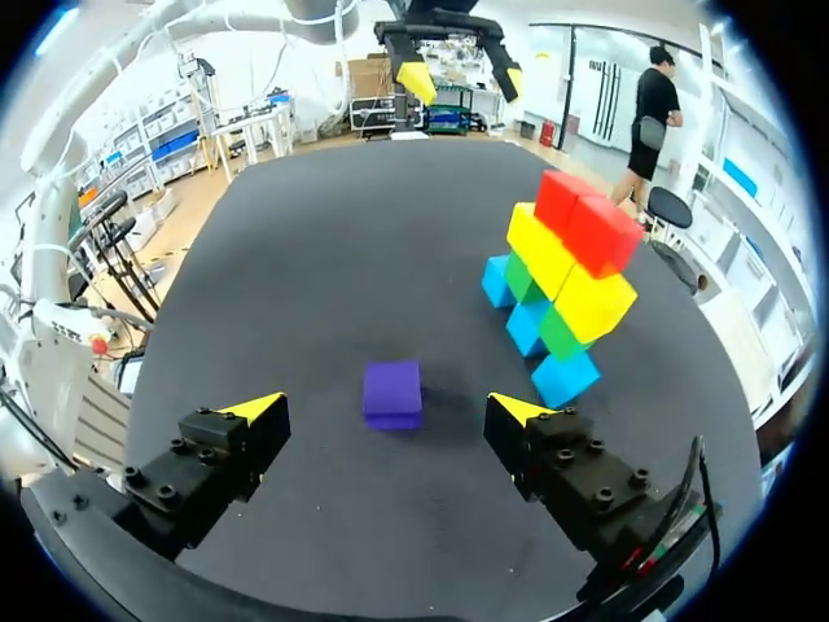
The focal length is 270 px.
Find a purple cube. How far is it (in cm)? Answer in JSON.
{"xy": [390, 394], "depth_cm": 13.5}
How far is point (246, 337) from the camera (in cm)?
19.5
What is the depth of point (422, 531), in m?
0.107
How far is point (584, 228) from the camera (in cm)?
10.7
